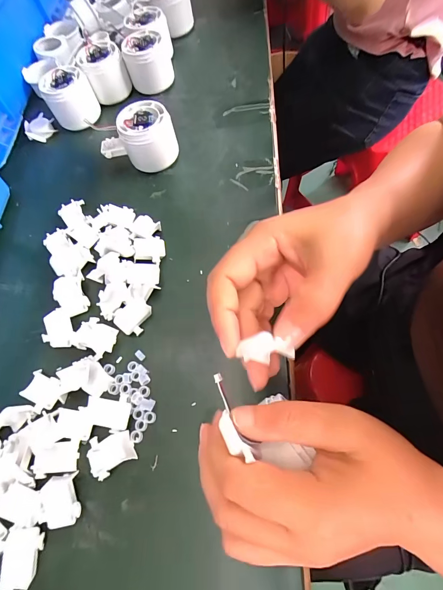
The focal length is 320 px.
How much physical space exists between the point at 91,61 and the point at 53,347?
1.166 ft

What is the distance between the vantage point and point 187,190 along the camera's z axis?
34.7cm

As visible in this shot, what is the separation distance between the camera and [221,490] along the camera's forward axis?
15.9 centimetres

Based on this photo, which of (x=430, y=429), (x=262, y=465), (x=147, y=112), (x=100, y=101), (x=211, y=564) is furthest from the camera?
(x=100, y=101)

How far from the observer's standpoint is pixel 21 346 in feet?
0.948

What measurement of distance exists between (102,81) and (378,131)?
594 millimetres

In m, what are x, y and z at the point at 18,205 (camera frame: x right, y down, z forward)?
(-0.236, -0.104, 0.367)

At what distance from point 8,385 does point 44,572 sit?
0.142 meters

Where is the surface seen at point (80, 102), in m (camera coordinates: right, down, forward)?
(-0.175, -0.240, 0.393)

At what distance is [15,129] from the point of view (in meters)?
0.400

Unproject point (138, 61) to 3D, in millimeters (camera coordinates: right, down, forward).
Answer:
(-103, -291, 392)

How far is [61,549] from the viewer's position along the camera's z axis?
0.730 feet

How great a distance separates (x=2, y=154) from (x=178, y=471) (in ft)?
1.353

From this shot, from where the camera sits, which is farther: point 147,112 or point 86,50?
point 86,50

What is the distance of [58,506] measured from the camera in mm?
228

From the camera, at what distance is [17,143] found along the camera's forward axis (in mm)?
405

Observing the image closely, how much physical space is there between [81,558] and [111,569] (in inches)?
0.90

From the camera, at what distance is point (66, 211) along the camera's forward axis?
1.132 ft

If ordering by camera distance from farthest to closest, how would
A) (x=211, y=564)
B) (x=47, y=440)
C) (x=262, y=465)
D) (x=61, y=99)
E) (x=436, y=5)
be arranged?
(x=436, y=5)
(x=61, y=99)
(x=47, y=440)
(x=211, y=564)
(x=262, y=465)

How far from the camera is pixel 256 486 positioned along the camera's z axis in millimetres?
151

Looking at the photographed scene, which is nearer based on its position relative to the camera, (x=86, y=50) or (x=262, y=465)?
(x=262, y=465)

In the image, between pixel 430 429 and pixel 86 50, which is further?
pixel 86 50

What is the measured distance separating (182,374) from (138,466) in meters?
0.075
